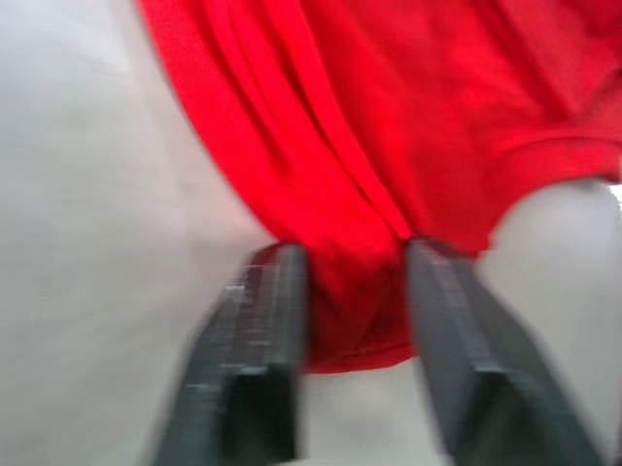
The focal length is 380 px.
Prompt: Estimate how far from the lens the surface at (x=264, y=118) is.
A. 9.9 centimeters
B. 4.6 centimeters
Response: A.

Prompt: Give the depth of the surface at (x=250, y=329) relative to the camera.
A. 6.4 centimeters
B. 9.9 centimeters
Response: A.

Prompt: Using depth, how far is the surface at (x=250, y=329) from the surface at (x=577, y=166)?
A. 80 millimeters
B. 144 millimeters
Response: B.

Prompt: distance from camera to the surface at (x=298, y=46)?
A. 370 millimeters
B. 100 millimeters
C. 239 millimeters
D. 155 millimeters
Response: B.

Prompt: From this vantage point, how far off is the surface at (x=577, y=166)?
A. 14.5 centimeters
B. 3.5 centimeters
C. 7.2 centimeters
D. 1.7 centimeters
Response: A.

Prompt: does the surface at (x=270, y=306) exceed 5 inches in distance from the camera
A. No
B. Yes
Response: A.

